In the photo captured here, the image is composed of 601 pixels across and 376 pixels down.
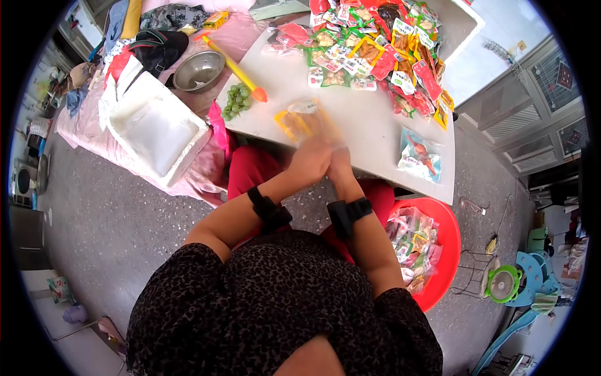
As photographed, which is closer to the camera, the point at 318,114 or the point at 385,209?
the point at 318,114

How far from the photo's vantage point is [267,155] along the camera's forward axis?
58.8 cm

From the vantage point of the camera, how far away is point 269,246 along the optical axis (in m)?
0.274

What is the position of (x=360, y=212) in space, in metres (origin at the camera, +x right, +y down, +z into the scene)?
(0.115, 0.047, 0.359)

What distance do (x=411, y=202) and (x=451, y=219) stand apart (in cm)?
30.2

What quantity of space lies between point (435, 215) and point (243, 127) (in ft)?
3.610

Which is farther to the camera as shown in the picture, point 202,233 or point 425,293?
point 425,293

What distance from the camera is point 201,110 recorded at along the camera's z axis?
51.4cm

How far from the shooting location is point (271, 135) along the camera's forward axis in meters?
0.466

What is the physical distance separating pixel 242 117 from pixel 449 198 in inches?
26.87

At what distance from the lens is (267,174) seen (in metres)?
0.557

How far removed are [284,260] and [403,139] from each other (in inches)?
17.83

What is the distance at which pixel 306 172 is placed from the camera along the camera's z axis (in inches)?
14.19

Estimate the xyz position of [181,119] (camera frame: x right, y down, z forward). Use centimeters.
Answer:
(-33.2, -19.0, 43.1)

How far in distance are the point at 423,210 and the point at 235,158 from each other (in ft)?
3.193

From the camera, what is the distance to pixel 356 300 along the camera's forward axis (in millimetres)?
205

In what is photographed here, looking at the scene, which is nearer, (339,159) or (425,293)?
(339,159)

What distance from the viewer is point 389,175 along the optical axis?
478 mm

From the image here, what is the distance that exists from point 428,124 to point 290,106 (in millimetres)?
456

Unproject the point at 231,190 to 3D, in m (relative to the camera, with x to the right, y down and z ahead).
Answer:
(-0.186, 0.006, 0.491)

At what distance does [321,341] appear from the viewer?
0.151 m

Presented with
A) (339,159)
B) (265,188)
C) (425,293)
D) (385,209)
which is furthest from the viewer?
(425,293)

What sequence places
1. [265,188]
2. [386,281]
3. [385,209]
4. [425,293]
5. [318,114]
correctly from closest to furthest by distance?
1. [386,281]
2. [265,188]
3. [318,114]
4. [385,209]
5. [425,293]
